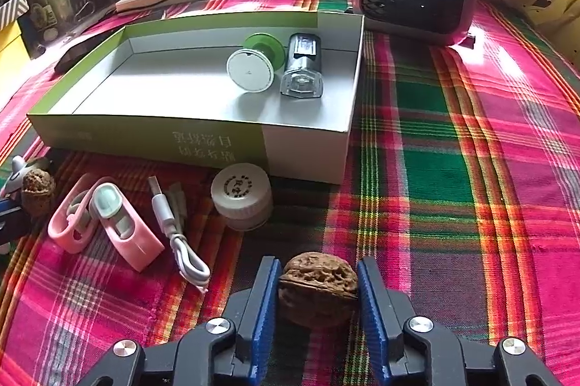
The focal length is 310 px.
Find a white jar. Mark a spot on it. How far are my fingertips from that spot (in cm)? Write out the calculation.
Where the fingertips would meet: at (317, 273), depth ≈ 12.9 cm
White jar: at (241, 195), depth ≈ 13.2 cm
Ahead = object depth − fingertip depth = 13.2 − 12.9 = 0.3 cm
Right of the fingertips ≈ -3.3 cm
Down from the fingertips ≈ -3.3 cm
Total distance = √(ahead² + right² + down²) = √(0.3² + (-3.3)² + (-3.3)²) = 4.7 cm
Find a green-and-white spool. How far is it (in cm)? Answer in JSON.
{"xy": [252, 68], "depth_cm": 19.3}
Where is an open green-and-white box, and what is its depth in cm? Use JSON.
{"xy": [140, 139], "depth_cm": 15.8}
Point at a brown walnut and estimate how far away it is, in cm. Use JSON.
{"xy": [317, 296], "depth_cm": 10.6}
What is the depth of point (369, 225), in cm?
14.3
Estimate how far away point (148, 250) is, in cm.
12.2
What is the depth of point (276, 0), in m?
0.356
